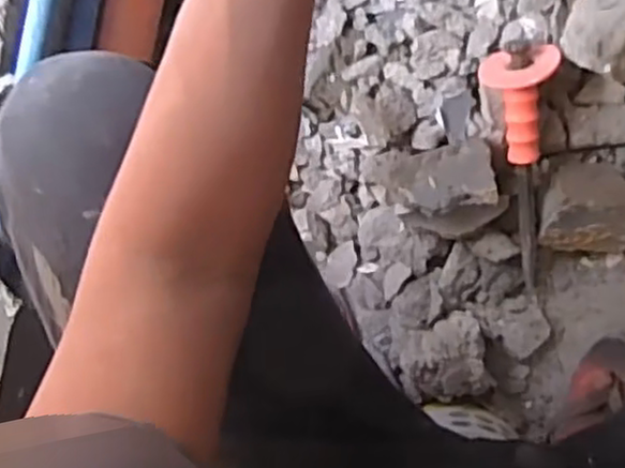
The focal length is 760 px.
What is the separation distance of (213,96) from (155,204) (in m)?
0.057

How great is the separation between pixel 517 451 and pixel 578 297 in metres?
0.361

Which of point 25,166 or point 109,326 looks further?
point 25,166

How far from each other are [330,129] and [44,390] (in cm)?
53.1

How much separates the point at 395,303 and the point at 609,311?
0.763 feet

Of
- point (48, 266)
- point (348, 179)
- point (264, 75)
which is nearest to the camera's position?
point (264, 75)

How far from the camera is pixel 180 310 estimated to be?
12.61 inches

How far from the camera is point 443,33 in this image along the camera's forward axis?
28.94 inches

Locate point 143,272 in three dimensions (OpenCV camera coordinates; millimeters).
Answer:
(-70, 16, 318)

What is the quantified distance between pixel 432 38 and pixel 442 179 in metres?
0.140

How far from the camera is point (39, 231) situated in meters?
0.395

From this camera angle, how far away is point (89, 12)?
2.356ft

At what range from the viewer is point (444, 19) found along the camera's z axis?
731mm

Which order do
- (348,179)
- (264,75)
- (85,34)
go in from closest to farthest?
(264,75), (85,34), (348,179)

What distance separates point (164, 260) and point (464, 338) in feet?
1.612

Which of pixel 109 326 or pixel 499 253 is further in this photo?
pixel 499 253

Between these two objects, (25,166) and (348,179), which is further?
(348,179)

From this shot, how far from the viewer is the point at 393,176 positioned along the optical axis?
2.374ft

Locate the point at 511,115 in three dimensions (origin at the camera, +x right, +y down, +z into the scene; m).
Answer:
(0.189, -0.113, 0.714)

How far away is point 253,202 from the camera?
36.1 centimetres

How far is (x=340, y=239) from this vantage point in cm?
81.4

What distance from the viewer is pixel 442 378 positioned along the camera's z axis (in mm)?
756

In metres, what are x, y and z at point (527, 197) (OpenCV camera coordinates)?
(0.214, -0.036, 0.746)
